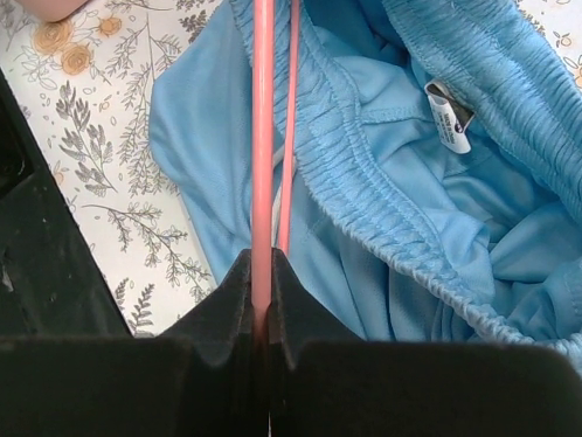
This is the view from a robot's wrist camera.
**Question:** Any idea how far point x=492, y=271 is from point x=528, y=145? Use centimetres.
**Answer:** Somewhere around 6.0 cm.

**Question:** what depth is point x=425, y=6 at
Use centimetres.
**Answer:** 20.1 cm or so.

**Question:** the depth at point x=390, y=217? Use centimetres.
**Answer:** The depth is 20.0 cm.

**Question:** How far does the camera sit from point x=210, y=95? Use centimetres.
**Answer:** 28.3 cm or so.

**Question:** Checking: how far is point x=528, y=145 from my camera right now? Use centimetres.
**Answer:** 20.9 cm.

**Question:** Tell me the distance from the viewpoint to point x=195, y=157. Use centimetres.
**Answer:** About 28.3 cm.

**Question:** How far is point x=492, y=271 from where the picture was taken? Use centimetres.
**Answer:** Depth: 22.0 cm.

